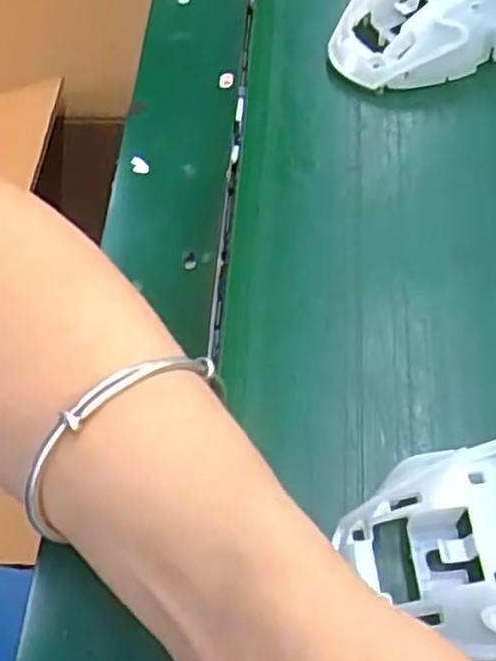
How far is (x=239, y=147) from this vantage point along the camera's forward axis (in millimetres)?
338

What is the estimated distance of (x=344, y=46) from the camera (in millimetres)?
345

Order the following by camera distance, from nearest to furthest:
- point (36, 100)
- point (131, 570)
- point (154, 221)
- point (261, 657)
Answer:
point (261, 657) → point (131, 570) → point (154, 221) → point (36, 100)

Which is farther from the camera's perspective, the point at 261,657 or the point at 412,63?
the point at 412,63

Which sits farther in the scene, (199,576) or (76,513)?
(76,513)

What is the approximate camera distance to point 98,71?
94.9cm

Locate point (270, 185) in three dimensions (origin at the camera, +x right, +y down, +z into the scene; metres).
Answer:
(0.010, -0.062, 0.321)

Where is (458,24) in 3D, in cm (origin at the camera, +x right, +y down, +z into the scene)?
(9.0, -13.2, 32.4)

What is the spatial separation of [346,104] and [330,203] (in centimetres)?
5.8

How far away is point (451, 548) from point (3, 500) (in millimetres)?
424

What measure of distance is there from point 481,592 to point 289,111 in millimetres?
221

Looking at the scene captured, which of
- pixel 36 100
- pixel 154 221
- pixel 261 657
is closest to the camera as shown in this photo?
pixel 261 657

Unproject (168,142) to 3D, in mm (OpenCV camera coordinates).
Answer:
(-36, -85, 336)

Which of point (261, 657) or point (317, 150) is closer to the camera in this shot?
point (261, 657)

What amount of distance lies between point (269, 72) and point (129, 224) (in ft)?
0.350

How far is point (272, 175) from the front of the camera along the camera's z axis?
323 millimetres

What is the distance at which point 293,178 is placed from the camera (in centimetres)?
32.1

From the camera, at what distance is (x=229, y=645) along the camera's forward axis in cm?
16.1

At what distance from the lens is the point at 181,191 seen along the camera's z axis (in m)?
0.320

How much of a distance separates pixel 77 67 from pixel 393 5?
69.4 centimetres

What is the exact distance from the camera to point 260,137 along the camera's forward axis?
13.18 inches

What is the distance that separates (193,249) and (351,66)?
12.2 centimetres

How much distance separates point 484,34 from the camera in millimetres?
333
